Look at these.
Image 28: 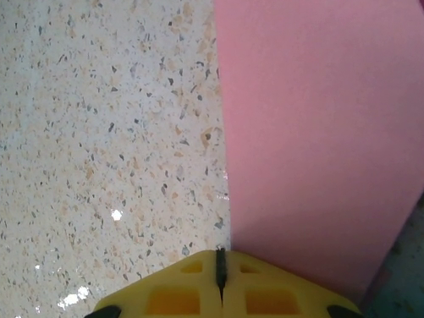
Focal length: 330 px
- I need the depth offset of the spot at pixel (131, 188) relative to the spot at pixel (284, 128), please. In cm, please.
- 4.2 cm
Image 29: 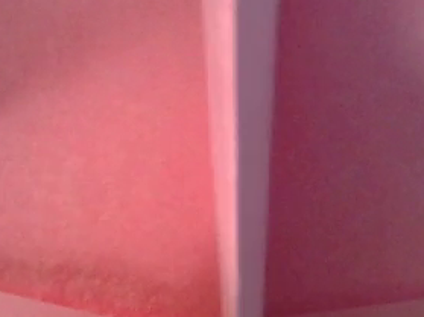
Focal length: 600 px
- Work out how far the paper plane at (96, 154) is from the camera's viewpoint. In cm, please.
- 8.5 cm
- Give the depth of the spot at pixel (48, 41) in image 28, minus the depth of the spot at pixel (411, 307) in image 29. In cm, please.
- 7.5 cm
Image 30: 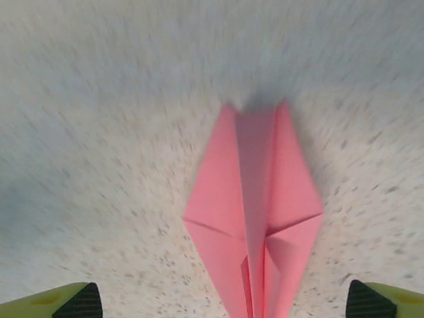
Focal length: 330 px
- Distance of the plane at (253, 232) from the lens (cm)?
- 23.8 cm
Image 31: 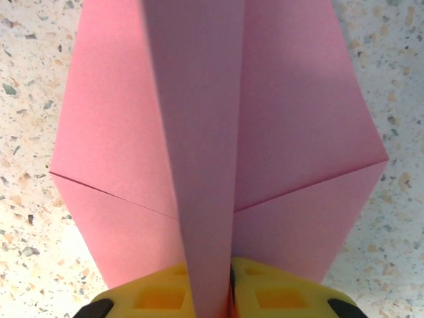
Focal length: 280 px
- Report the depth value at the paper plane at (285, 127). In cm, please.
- 8.1 cm
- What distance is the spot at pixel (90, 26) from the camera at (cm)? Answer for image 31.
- 8.1 cm
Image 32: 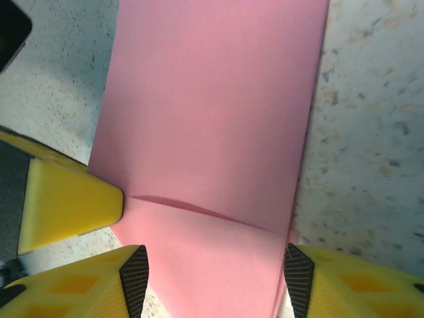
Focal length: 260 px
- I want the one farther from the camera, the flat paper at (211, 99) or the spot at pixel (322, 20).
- The flat paper at (211, 99)
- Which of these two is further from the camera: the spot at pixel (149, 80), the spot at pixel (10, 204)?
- The spot at pixel (149, 80)
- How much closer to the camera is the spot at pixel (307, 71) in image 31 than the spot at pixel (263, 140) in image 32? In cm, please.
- 2.7 cm
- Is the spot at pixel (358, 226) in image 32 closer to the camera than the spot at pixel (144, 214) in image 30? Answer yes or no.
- Yes
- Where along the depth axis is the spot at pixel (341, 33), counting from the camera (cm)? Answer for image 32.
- 8.6 cm
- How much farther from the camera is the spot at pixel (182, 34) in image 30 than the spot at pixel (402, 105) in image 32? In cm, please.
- 22.9 cm
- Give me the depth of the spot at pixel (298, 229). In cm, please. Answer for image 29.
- 8.0 cm
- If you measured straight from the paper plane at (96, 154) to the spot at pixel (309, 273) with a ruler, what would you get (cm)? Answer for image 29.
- 3.4 cm
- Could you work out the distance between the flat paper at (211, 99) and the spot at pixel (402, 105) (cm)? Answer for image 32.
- 7.2 cm
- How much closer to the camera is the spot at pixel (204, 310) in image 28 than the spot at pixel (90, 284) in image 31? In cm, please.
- 3.4 cm
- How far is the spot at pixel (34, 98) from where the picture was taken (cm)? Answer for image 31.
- 8.7 cm
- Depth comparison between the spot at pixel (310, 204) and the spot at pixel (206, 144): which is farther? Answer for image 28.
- The spot at pixel (206, 144)
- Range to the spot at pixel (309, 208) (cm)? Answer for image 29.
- 8.0 cm
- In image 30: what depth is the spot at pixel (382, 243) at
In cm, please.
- 23.2 cm
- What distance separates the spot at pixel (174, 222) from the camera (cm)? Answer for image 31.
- 8.9 cm
